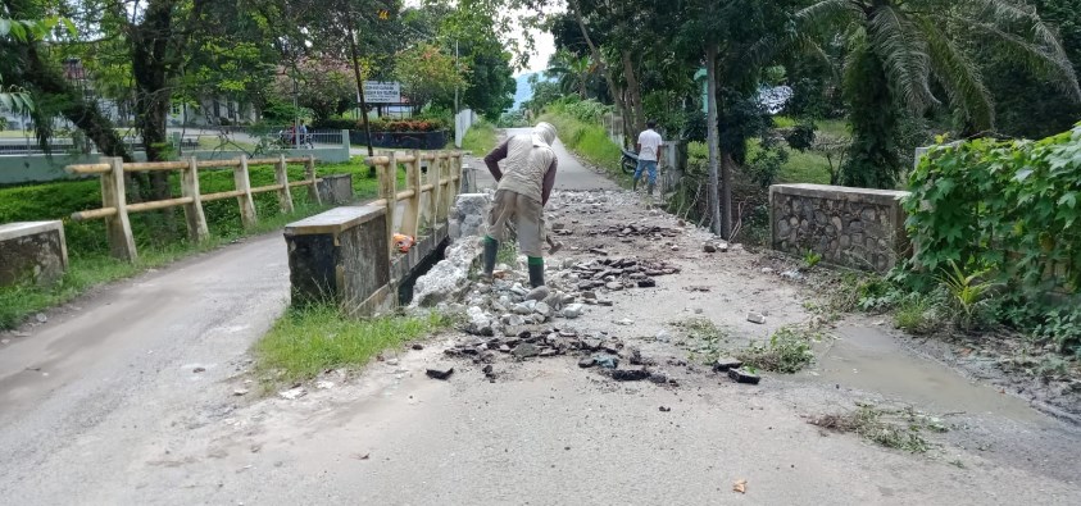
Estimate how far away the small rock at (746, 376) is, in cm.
527.0
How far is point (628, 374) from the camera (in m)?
5.297
